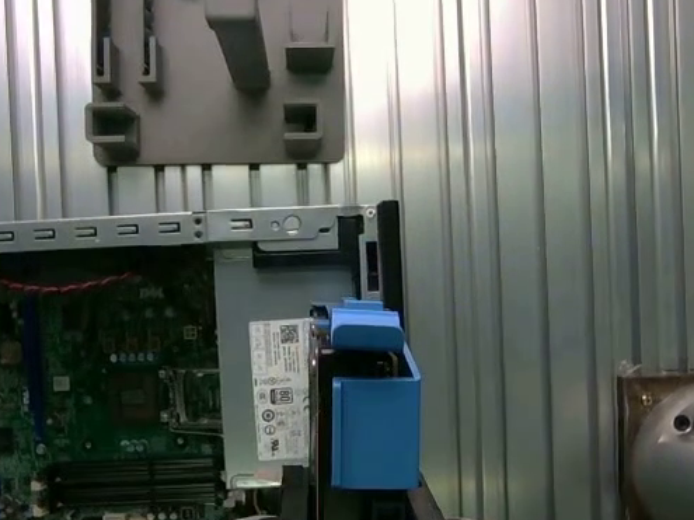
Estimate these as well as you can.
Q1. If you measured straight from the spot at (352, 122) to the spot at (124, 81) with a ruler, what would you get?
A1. 7.5 inches

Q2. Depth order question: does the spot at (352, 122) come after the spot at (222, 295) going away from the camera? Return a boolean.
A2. True

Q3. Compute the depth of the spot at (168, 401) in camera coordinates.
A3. 17.0 inches

